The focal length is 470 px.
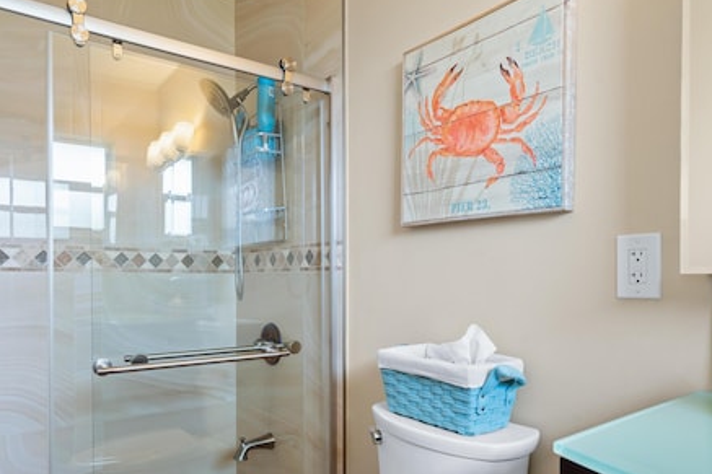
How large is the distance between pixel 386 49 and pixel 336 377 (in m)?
1.10

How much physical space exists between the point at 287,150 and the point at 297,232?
31 cm

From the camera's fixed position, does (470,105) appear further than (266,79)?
No

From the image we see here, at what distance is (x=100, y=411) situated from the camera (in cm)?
140

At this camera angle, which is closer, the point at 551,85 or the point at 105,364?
the point at 551,85

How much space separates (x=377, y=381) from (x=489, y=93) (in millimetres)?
921

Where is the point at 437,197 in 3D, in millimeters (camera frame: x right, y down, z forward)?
(215, -100, 1274)

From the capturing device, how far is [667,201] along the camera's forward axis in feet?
2.90

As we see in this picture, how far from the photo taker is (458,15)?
4.23 feet

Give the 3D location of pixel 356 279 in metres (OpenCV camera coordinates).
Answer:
(0.00, 0.15, 1.62)

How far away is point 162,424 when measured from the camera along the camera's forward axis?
5.04ft

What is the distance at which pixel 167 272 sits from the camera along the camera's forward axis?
1574 millimetres

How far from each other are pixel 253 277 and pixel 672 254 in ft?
4.36

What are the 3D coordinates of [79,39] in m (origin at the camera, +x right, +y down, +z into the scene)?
(-0.74, -0.52, 1.27)

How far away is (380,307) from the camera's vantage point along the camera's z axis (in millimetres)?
1502

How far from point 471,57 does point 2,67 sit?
168cm

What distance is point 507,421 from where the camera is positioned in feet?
3.42

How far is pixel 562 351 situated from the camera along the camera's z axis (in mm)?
1018

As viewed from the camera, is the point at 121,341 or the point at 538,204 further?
the point at 121,341

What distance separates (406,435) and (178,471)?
103 centimetres

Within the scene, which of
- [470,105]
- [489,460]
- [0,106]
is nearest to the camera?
[489,460]

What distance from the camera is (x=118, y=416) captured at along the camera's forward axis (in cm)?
142

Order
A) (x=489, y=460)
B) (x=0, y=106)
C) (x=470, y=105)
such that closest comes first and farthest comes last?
1. (x=489, y=460)
2. (x=470, y=105)
3. (x=0, y=106)
